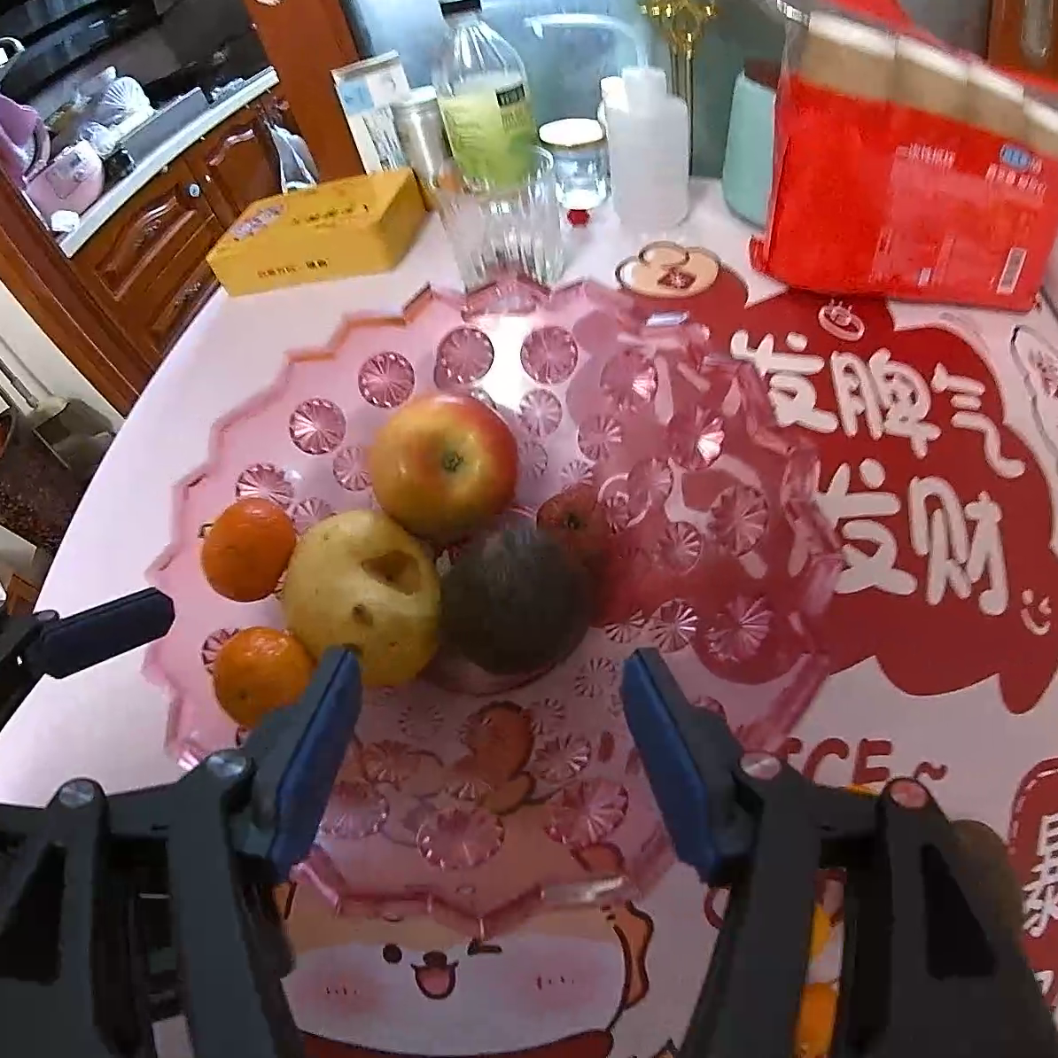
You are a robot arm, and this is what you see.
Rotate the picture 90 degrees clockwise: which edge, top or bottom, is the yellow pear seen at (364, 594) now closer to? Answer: top
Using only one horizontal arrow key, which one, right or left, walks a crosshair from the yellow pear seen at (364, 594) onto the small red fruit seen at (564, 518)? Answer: right
